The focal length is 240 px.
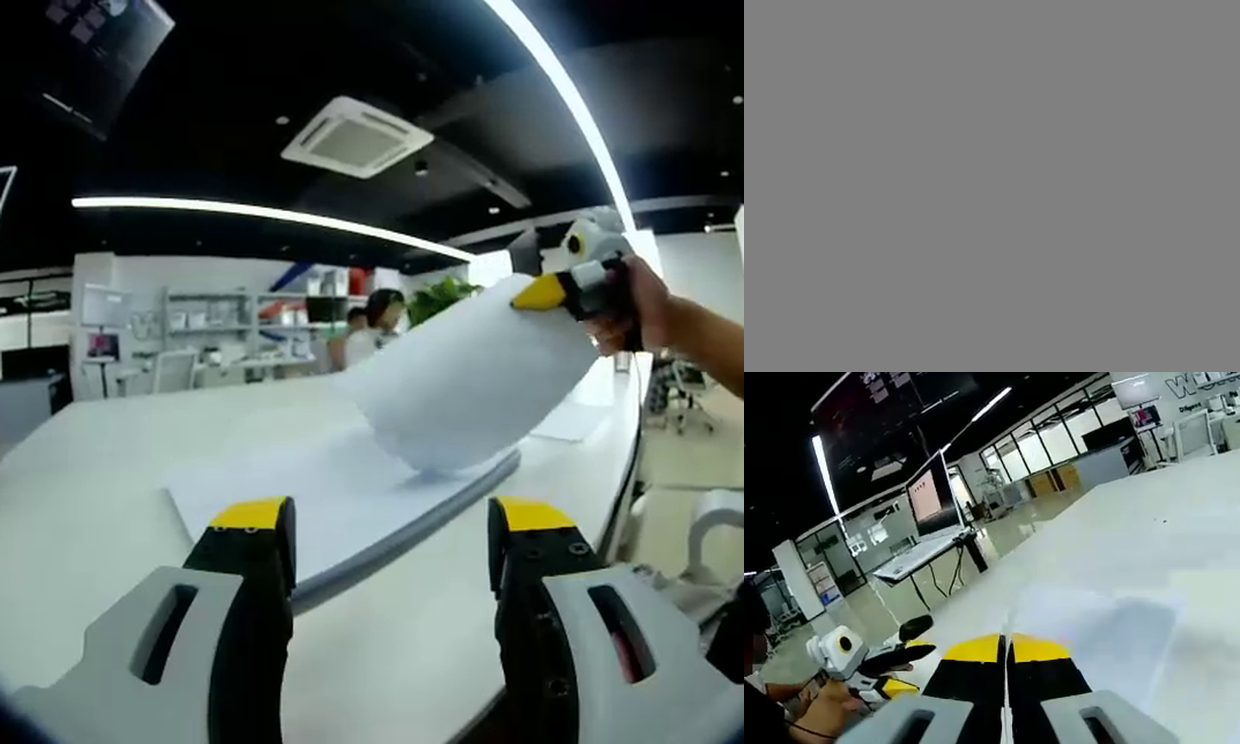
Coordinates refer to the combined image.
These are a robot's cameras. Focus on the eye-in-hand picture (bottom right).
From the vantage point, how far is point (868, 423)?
0.64 metres

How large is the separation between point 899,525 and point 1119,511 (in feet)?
19.53

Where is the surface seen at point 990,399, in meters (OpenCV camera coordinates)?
(-0.055, -3.100, 4.057)

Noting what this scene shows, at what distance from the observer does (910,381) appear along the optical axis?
566 millimetres

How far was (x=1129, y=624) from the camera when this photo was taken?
0.28 metres

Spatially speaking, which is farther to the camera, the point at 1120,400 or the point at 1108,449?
the point at 1108,449

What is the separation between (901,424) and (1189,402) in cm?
525.2

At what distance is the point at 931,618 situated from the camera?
1.917 ft

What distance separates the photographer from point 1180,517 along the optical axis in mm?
433

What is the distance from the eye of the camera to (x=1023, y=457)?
5.71m

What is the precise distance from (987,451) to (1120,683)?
6246 millimetres

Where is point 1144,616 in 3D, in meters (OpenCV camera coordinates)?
(0.200, 0.084, 0.273)

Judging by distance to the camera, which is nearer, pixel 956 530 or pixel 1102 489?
pixel 956 530

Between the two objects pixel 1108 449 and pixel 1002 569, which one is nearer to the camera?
pixel 1002 569

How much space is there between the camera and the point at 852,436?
0.67 m

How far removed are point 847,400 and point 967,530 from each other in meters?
0.64

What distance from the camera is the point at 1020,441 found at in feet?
17.88
